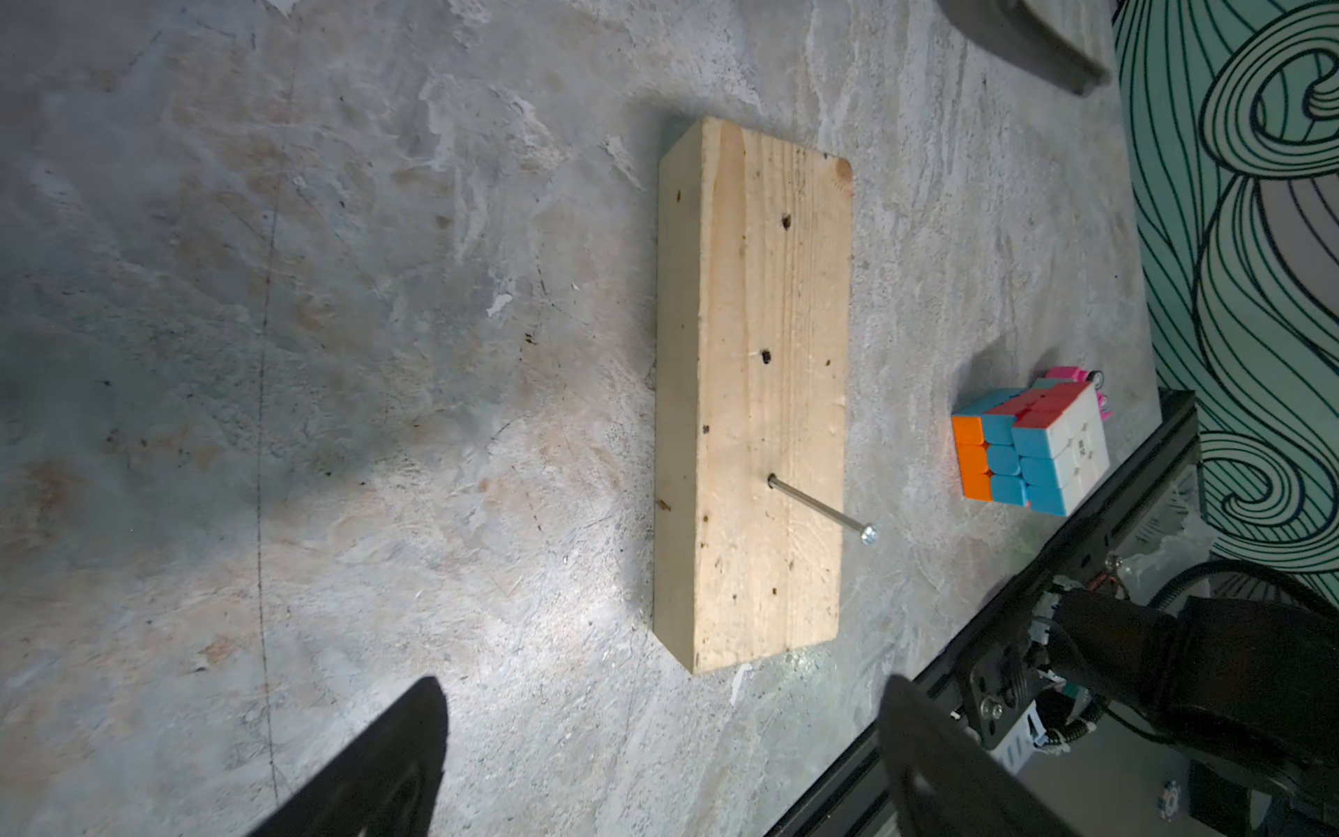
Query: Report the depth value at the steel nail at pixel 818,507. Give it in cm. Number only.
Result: 17.0
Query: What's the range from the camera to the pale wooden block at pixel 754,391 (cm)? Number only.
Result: 18.9
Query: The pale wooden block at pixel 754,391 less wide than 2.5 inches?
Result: Nope.
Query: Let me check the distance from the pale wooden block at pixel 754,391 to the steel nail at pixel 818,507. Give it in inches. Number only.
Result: 1.9
